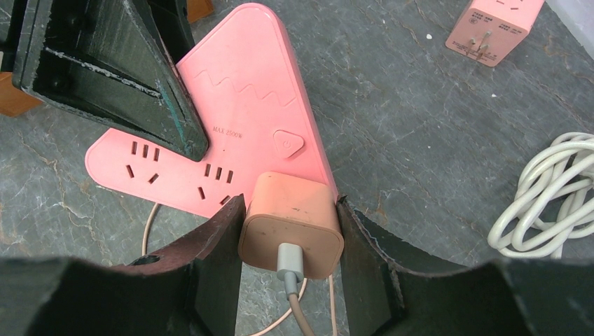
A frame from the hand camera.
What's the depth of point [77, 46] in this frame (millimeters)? 140 mm.
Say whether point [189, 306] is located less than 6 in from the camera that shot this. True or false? True.
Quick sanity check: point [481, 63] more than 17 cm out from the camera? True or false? True.
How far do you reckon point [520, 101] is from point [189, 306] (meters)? 0.386 m.
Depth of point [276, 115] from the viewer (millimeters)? 152 mm.
